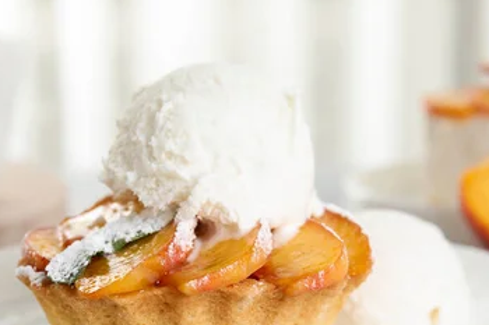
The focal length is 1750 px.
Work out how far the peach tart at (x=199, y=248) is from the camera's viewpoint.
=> Around 45 cm.
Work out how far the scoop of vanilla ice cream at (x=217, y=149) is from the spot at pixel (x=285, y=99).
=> Around 3 cm.
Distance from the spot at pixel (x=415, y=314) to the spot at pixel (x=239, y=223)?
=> Around 9 cm.
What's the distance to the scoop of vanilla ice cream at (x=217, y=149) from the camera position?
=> Around 45 cm.
